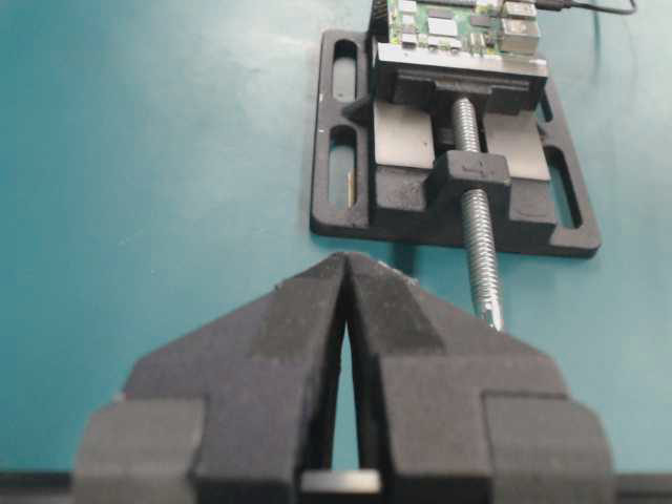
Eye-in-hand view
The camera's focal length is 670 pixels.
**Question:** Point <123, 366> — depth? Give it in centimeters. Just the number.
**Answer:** 30.7

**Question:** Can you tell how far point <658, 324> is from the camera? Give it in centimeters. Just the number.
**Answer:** 35.7

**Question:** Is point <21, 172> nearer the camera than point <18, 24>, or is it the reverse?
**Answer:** point <21, 172>

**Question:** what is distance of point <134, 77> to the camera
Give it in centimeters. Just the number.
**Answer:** 44.3

